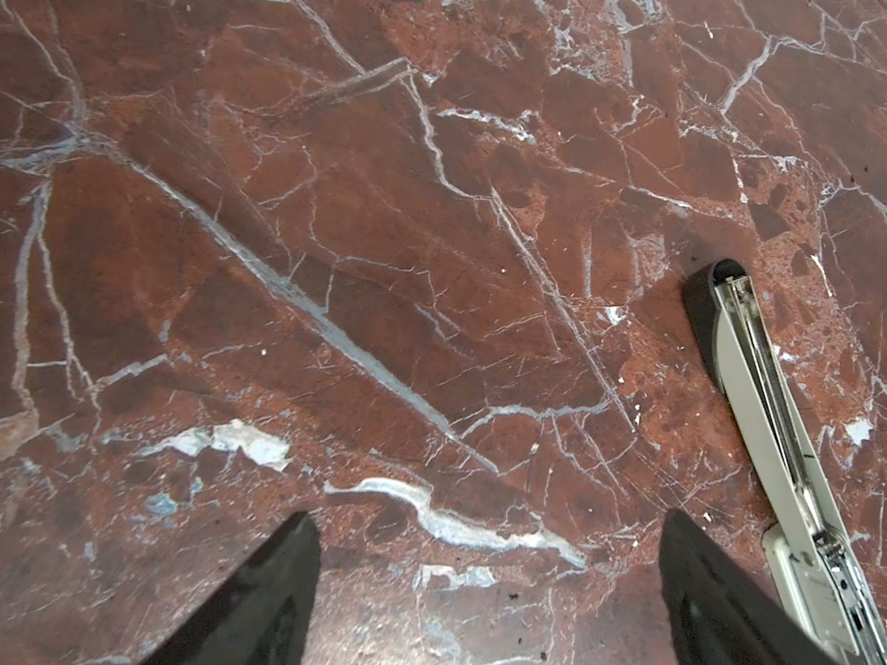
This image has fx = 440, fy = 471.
**Question:** side-to-side offset of the opened stapler seen at 746,371 from fingertips
In mm, please. Digits only. Positive means right.
**Answer:** 135

**Question:** How far forward, along the gripper's axis, is the opened stapler seen at 746,371 from the tips of the jaws (mm)? Digits only.
**Answer:** 121

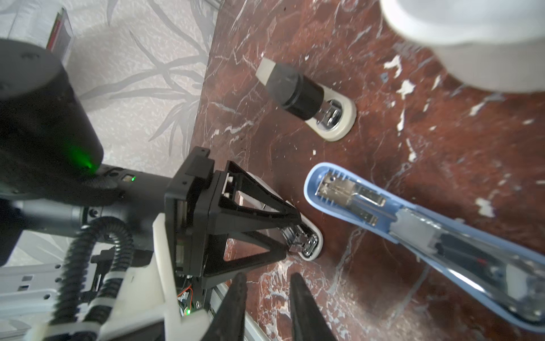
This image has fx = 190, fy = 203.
**Question:** side-to-side offset of the light blue plastic stapler seen at 383,212 from fingertips
In mm, please. Digits only. Count right as positive.
**Answer:** 71

**Question:** How far forward, along the gripper's axis, is the light blue plastic stapler seen at 383,212 from the tips of the jaws (mm)? Digits only.
**Answer:** 28

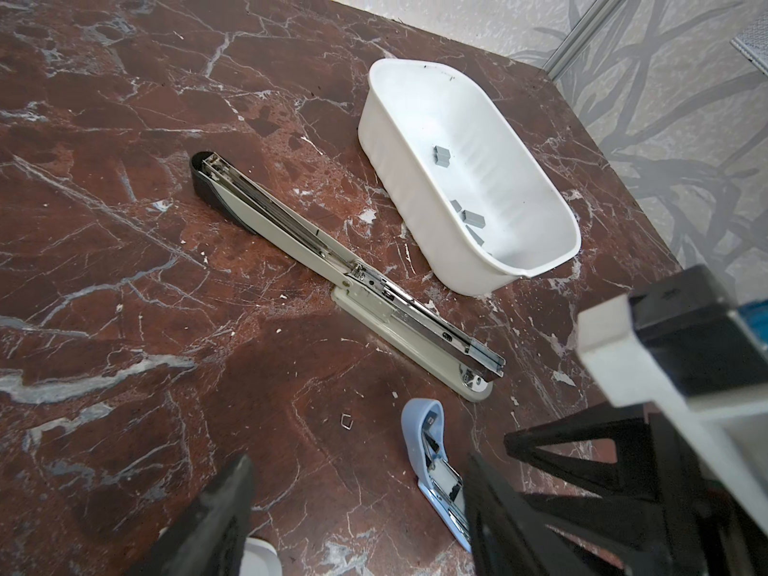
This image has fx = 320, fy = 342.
**Question:** side-to-side offset of the long beige stapler seen at 311,248 from fingertips
In mm, please. Digits only. Count right as positive.
**Answer:** -32

**Question:** How far forward, along the gripper's axis, is the long beige stapler seen at 311,248 from the tips of the jaws (mm)? Digits only.
**Answer:** 173

